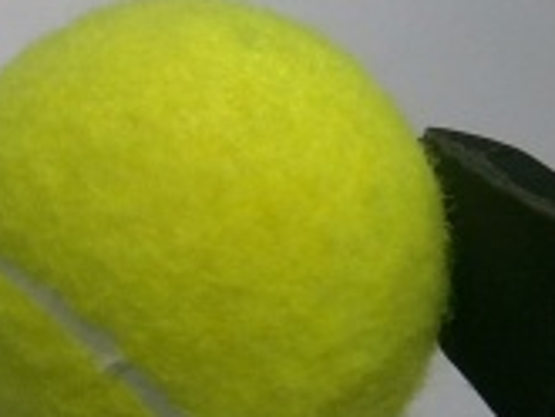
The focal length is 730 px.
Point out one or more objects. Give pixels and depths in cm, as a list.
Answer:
- yellow tennis ball (186, 257): 7.9 cm

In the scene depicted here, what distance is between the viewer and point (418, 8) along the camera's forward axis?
41.9 centimetres

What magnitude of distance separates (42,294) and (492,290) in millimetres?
57

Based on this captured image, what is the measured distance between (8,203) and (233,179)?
0.087ft

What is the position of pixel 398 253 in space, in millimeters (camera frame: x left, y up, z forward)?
(-14, -6, 92)

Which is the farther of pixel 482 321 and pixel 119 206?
pixel 482 321

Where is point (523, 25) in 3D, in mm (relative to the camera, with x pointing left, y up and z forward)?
(-129, 99, 434)

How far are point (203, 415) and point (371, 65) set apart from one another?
0.317 metres

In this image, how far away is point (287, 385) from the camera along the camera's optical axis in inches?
3.26

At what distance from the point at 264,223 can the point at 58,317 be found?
1.00 inches

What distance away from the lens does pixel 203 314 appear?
0.261ft

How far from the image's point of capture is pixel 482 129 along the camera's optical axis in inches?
14.72

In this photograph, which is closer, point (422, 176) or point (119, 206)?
point (119, 206)

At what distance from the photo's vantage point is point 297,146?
8.6 centimetres

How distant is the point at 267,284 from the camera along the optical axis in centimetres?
8.1

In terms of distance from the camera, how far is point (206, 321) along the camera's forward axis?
0.261 ft

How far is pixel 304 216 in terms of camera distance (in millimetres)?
84
